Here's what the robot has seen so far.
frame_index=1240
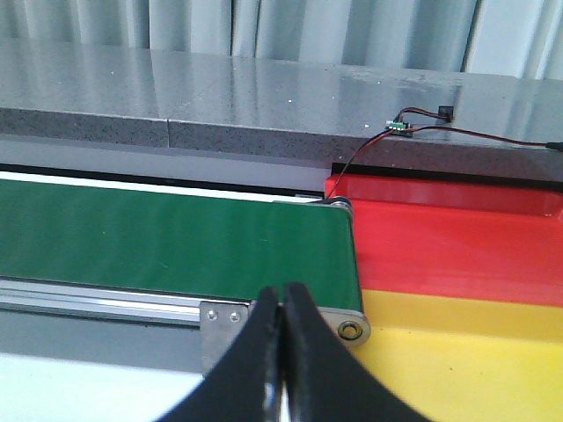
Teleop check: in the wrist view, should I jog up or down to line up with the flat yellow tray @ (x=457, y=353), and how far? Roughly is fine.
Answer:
Move 166 millimeters down.
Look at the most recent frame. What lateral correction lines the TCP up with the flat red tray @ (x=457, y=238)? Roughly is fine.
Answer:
Maybe 206 millimeters right.
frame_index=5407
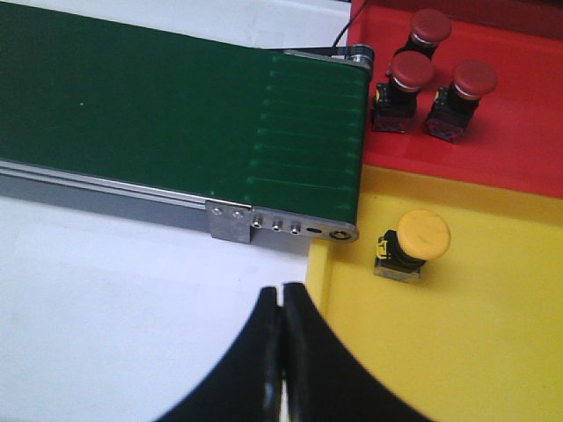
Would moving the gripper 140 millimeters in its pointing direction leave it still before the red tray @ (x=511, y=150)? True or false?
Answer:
true
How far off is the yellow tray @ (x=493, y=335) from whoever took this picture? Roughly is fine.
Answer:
I'd say 349 millimeters.
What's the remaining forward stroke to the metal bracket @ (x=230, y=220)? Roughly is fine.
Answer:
208 millimeters ahead.
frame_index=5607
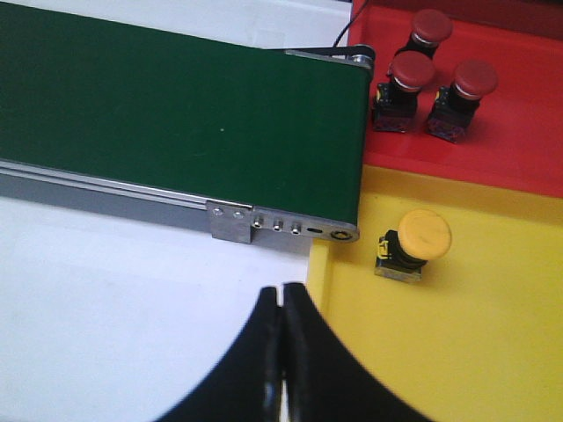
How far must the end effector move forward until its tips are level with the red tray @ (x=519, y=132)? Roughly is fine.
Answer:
Close to 343 millimeters.
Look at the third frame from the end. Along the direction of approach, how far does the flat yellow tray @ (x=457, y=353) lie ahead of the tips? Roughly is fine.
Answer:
188 millimeters from the fingertips.
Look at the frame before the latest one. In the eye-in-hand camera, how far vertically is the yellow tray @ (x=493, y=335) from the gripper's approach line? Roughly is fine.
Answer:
Nudge it 152 millimeters down.
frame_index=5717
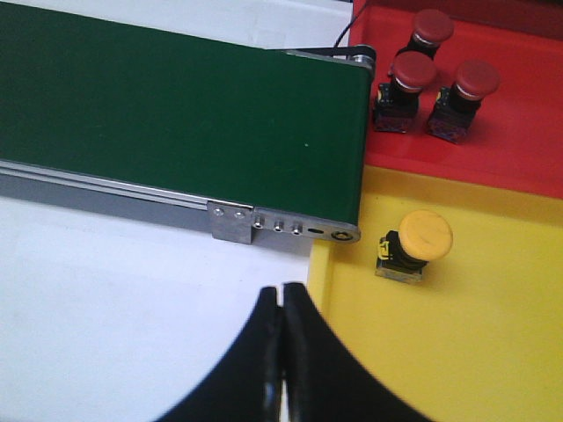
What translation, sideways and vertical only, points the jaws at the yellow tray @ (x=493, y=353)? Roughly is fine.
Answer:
163 millimeters right and 160 millimeters down in the tool frame.
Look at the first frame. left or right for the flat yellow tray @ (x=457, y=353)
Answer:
Easy: right.
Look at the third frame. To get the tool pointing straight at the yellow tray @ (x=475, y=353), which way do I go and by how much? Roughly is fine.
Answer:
Shift 149 millimeters right and 160 millimeters down.
